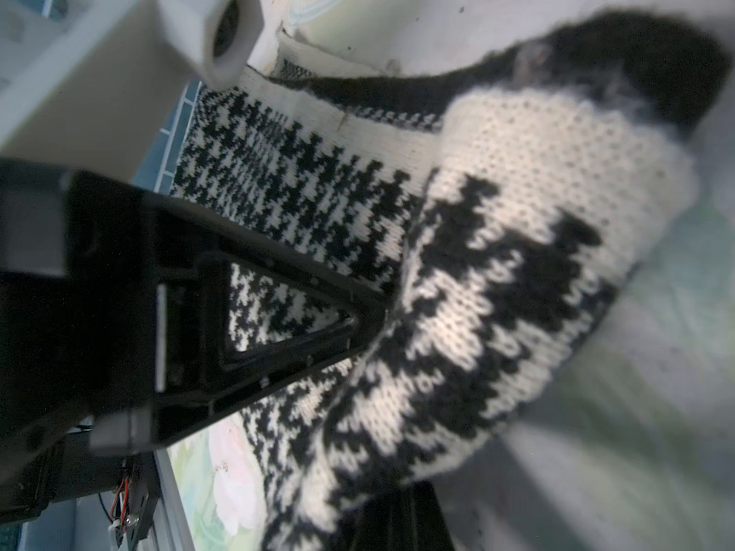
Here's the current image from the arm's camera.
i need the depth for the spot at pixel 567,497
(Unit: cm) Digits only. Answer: 8.2
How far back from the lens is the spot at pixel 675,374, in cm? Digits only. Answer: 7.1
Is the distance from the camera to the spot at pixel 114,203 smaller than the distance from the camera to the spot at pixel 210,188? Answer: Yes.
